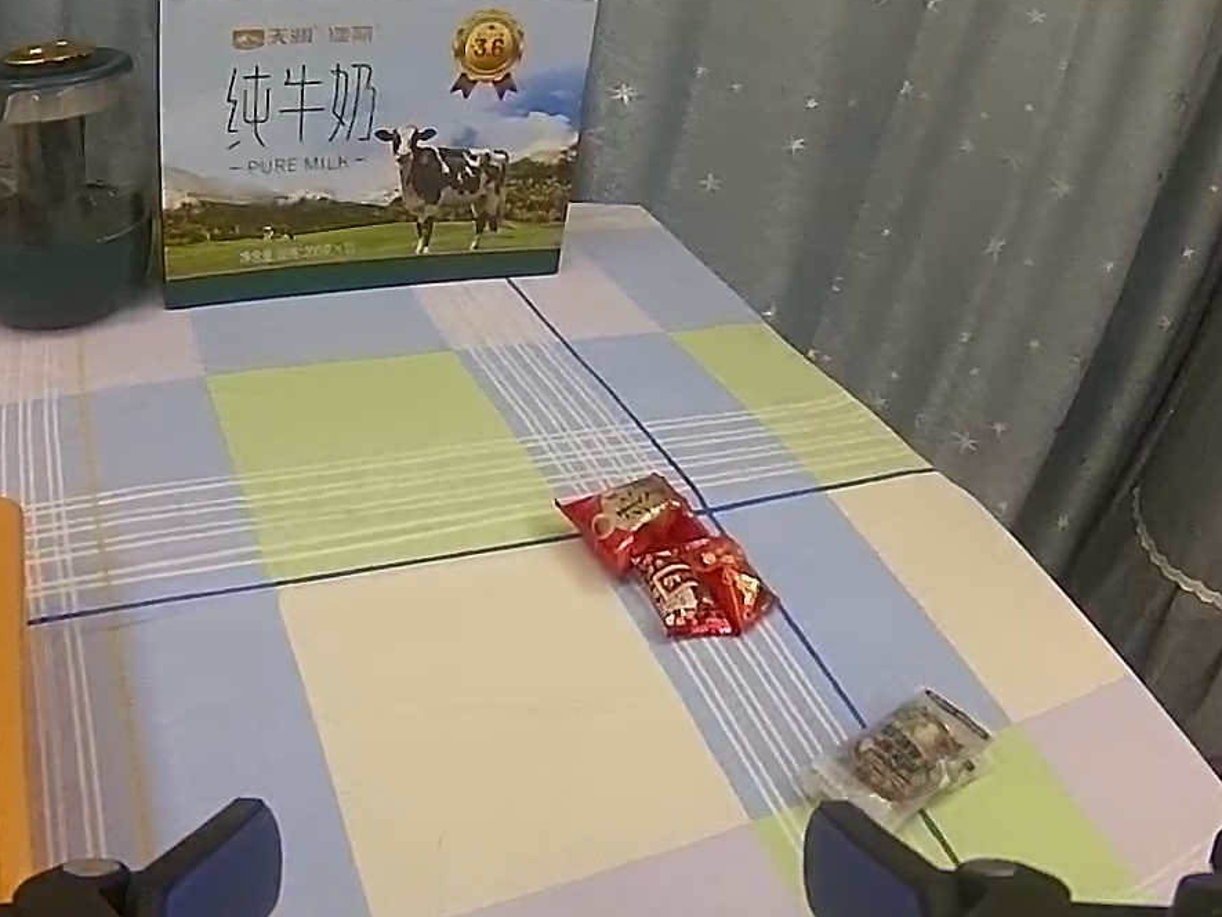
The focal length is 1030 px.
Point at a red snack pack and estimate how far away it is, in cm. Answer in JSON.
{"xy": [637, 518], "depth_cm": 46.8}
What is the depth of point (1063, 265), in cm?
111.7
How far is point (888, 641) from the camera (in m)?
0.466
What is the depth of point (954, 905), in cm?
9.5
